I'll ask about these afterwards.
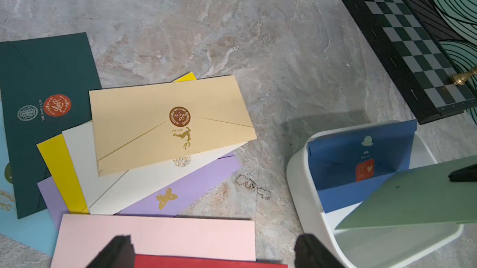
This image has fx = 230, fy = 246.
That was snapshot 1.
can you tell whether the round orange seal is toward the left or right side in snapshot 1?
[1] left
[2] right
[1]
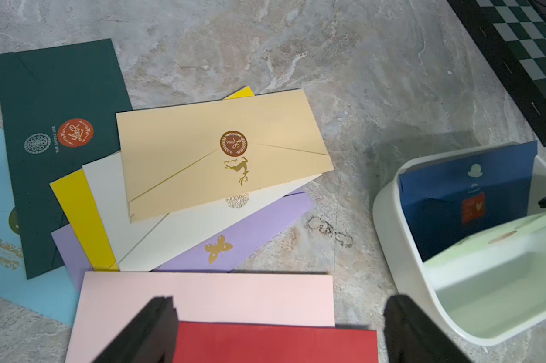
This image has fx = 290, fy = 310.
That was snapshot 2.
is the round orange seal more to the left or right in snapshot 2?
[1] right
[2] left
[2]
